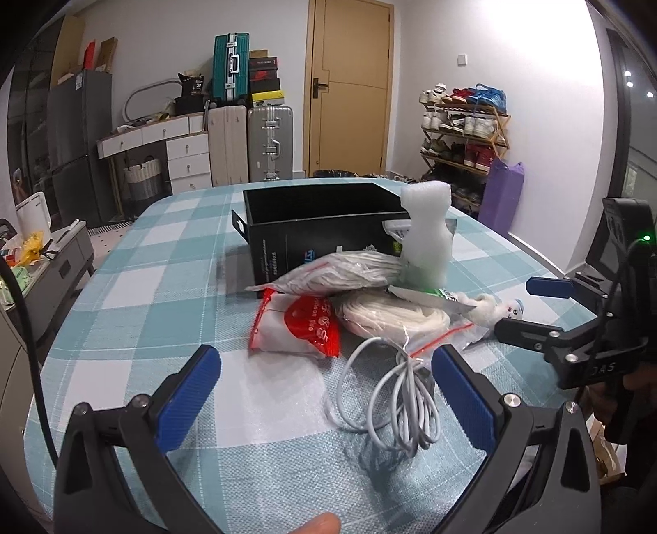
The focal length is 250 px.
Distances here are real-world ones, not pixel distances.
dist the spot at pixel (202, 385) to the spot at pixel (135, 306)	18.9 cm.
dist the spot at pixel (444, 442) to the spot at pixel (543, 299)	25.9 cm.
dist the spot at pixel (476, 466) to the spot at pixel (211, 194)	63.4 cm.
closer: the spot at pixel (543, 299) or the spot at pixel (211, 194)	The spot at pixel (543, 299).
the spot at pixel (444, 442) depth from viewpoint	11.9 cm.
